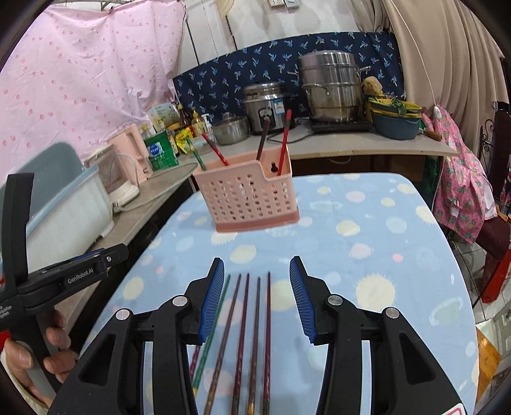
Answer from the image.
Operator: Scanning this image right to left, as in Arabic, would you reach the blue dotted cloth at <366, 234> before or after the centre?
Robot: before
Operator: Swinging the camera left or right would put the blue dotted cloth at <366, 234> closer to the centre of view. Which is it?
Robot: right
